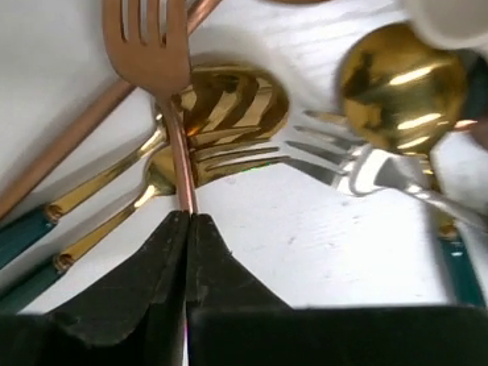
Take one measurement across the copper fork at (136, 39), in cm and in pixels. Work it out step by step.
Physical size ~ 2.4 cm
Edges: (105, 41), (188, 38)
Size in pixels = sqrt((188 - 105)**2 + (41 - 38)**2) = 83 px
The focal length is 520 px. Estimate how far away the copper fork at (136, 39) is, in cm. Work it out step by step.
Distance from the camera = focal length * physical size / size in pixels = 520 * 2.4 / 83 = 15.0 cm
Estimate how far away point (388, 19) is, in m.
0.163
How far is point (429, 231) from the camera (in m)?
0.228
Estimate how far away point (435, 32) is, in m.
0.142
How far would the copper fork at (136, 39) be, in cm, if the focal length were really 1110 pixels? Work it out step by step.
Distance from the camera = focal length * physical size / size in pixels = 1110 * 2.4 / 83 = 32.1 cm
